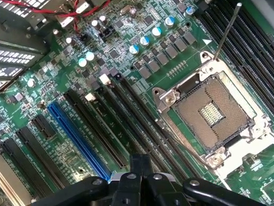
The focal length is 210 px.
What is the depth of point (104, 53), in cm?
20.3
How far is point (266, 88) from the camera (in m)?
0.19
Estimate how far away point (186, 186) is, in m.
0.09
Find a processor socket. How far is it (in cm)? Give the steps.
Location: (213, 111)
Endpoints: (177, 140), (247, 91)
Size in the image = √((247 - 177)² + (140 - 91)²) = 85 px
Actual size ≈ 7.9 cm
Distance from the camera = focal length · actual size / size in the image = 210 · 7.9 / 85 = 19.5 cm
